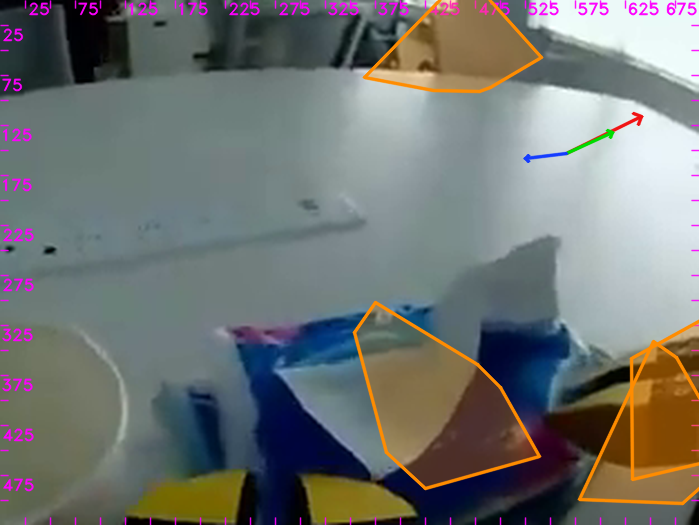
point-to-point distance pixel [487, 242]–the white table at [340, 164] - 0.15 meters
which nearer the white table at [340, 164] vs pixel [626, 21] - The white table at [340, 164]
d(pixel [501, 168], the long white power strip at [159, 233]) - 0.31 meters
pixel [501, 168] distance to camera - 0.43 meters
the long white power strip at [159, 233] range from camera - 0.30 meters
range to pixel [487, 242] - 0.32 meters
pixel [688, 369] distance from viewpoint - 0.14 meters
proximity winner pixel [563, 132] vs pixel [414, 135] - Pixel [414, 135]
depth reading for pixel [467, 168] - 0.43 meters
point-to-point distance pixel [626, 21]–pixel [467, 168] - 2.19 meters
